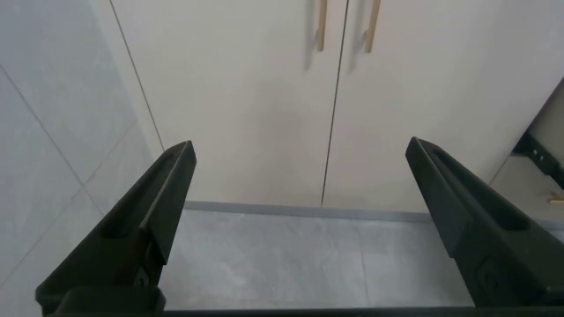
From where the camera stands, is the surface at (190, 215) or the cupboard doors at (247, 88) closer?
cupboard doors at (247, 88)
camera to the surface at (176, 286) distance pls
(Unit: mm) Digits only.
736
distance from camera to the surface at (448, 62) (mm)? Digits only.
479
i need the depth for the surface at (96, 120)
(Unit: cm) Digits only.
50
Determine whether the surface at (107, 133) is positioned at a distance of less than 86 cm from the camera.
Yep
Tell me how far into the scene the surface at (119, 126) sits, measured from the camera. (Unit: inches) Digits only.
22
